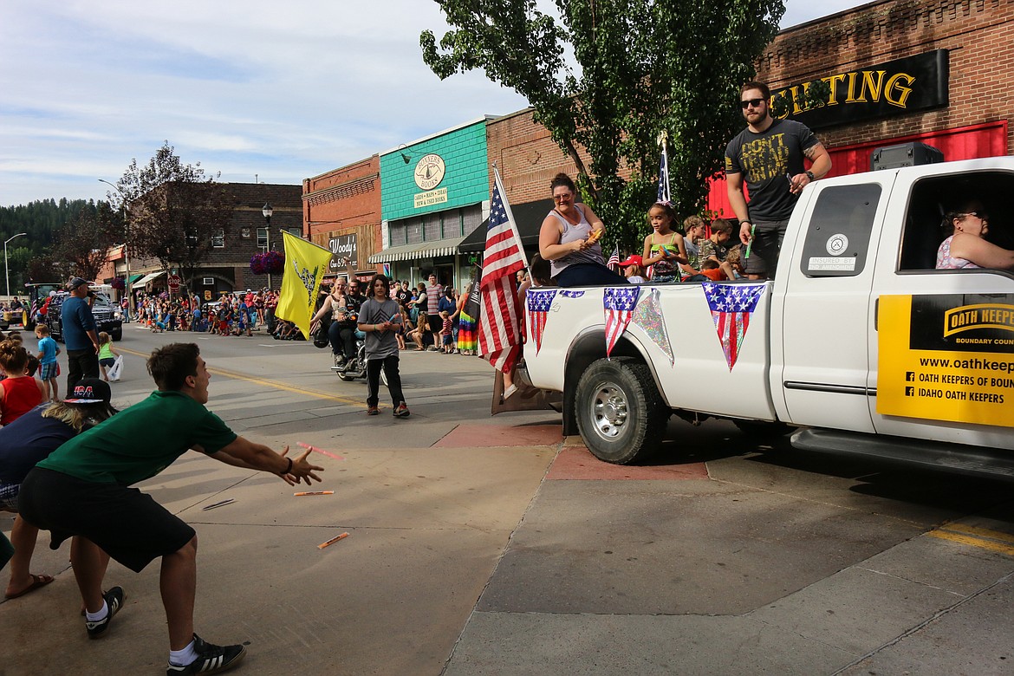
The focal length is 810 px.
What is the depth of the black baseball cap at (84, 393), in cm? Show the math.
Endpoints: (64, 400), (111, 397)
Physical size: about 25.8 cm
Apparent size = sqrt((111 - 64)^2 + (400 - 397)^2) = 47 px
Distance from the camera = focal length * physical size / apparent size = 810 * 25.8 / 47 = 444.6 cm
